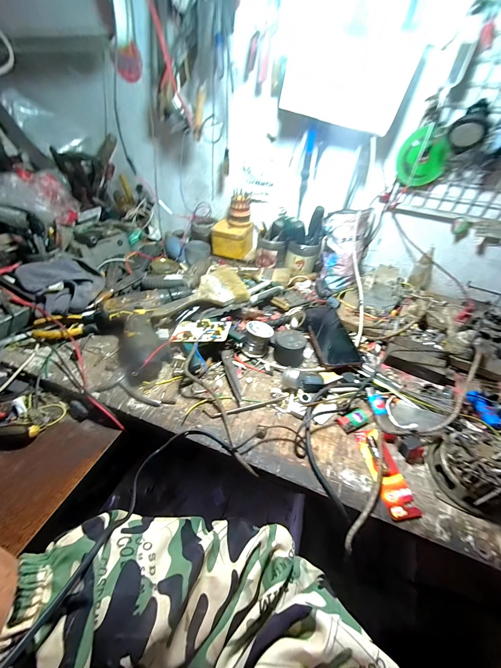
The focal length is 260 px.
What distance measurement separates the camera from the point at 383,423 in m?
0.42

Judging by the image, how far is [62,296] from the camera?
1.721 ft

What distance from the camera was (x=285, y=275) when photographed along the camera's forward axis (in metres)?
0.67

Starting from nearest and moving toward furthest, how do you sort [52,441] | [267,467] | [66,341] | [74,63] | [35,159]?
[267,467], [52,441], [66,341], [74,63], [35,159]

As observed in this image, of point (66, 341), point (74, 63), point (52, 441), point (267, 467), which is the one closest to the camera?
point (267, 467)

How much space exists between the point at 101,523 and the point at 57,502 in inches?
7.37

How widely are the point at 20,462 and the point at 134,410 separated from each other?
0.560 feet

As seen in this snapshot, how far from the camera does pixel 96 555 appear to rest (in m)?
0.21

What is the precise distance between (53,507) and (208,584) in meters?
0.25

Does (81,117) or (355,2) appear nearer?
(355,2)

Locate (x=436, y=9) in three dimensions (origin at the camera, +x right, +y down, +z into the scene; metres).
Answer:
(0.285, -0.496, 0.400)

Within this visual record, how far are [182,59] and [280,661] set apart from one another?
908 millimetres

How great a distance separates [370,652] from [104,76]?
1.01 metres

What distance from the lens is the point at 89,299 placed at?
52.9 centimetres

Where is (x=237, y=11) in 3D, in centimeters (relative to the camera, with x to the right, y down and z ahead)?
(-2.3, -58.3, 47.3)

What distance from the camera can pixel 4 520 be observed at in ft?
1.10

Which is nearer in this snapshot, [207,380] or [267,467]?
[267,467]

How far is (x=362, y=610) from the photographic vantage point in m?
0.79

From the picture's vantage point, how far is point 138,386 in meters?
0.45

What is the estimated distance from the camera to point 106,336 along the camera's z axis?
0.54 m

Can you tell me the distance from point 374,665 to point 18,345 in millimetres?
653

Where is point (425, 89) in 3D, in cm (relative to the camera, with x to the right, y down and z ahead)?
(31.3, -43.7, 46.8)

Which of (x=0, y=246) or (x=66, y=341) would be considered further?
(x=0, y=246)
